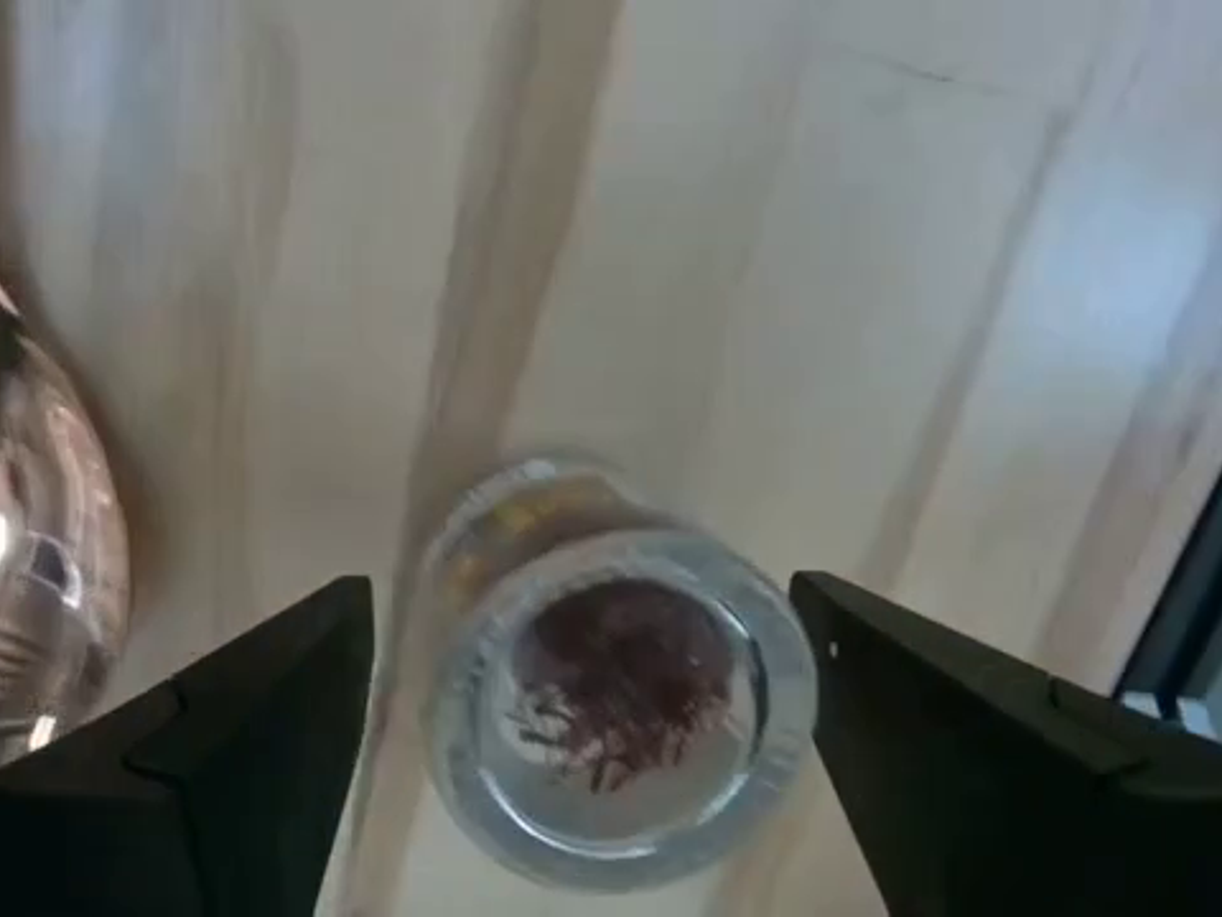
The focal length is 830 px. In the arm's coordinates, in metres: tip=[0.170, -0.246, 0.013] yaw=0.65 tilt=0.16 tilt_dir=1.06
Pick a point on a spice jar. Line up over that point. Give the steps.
Spice jar: pixel (619, 711)
Going straight down, the gripper lands at: (595, 610)
Offset right in the picture ≈ 0.001 m
Offset up in the picture ≈ -0.009 m
Picture right, in the arm's axes = (cos(yaw), sin(yaw)) = (cos(0.65), sin(0.65)) = (0.796, 0.605)
Picture up, in the arm's axes = (-sin(yaw), cos(yaw)) = (-0.605, 0.796)
Move = offset right × picture right + offset up × picture up = 0.001 × (0.796, 0.605) + (-0.009) × (-0.605, 0.796) = (0.006, -0.007) m
New position = tip + move = (0.170, -0.246) + (0.006, -0.007) = (0.176, -0.253) m
Length of the move = √(0.006² + (-0.007)²) = 0.009 m
Lined up before the move (within 0.02 m)? 0.009 < 0.02, so yes
